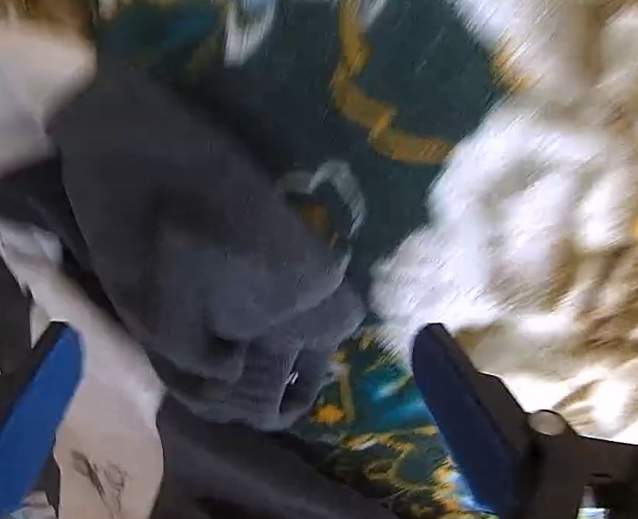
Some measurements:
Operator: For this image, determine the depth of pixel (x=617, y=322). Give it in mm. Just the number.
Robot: 126
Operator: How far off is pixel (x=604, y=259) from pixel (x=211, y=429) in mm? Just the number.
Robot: 186
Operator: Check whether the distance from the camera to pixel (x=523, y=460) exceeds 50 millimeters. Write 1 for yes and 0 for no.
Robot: 1
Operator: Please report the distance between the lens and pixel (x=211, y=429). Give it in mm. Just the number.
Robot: 217
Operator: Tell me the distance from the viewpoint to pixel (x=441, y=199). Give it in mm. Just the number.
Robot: 141
